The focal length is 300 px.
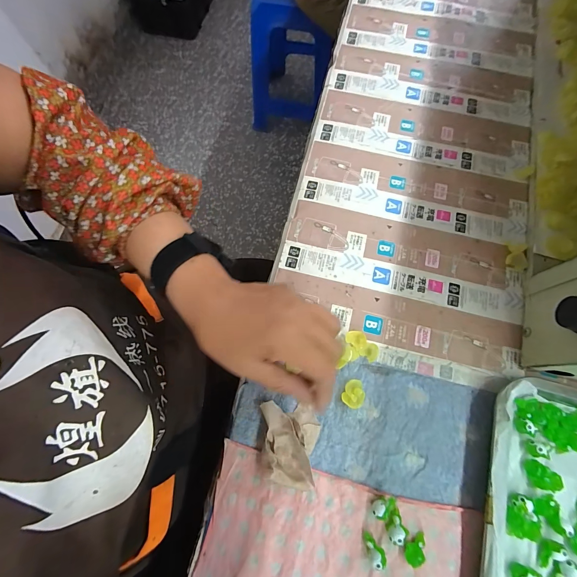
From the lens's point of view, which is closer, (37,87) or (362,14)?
(37,87)

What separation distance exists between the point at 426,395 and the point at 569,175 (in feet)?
1.039

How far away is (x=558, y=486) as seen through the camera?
0.277 m

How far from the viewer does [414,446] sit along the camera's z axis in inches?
11.83

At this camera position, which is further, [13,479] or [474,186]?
[474,186]

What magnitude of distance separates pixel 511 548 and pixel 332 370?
0.804 feet

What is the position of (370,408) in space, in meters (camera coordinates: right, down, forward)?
(0.085, 0.124, 0.309)

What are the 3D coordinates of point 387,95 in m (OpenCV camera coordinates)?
(0.145, -0.284, 0.441)

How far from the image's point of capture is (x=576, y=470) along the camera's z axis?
294 mm

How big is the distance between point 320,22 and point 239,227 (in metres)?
0.707

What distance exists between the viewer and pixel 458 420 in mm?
308

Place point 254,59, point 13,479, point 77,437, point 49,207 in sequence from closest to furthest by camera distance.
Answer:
point 13,479 → point 77,437 → point 49,207 → point 254,59

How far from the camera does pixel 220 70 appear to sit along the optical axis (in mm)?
1504

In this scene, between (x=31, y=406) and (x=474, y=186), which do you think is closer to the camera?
(x=31, y=406)

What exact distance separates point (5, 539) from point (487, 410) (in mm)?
394

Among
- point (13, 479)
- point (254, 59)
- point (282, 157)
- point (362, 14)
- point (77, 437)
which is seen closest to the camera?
point (13, 479)

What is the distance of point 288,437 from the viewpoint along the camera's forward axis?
29.1cm

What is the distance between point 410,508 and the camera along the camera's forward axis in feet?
0.926

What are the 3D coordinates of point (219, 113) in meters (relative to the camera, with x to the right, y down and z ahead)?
(-0.320, -0.816, 1.398)

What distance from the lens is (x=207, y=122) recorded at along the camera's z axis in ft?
4.584

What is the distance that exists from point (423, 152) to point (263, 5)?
37.02 inches

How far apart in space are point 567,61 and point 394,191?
343mm

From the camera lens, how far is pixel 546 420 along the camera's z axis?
296mm
